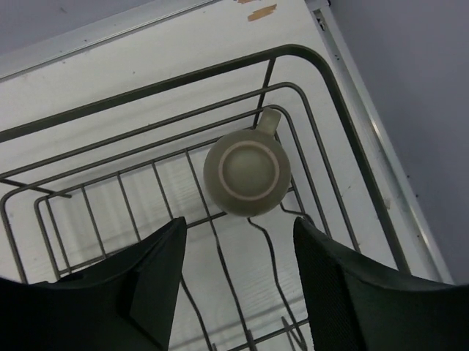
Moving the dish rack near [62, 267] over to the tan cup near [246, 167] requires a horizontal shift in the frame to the right.
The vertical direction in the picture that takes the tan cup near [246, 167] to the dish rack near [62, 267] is down.
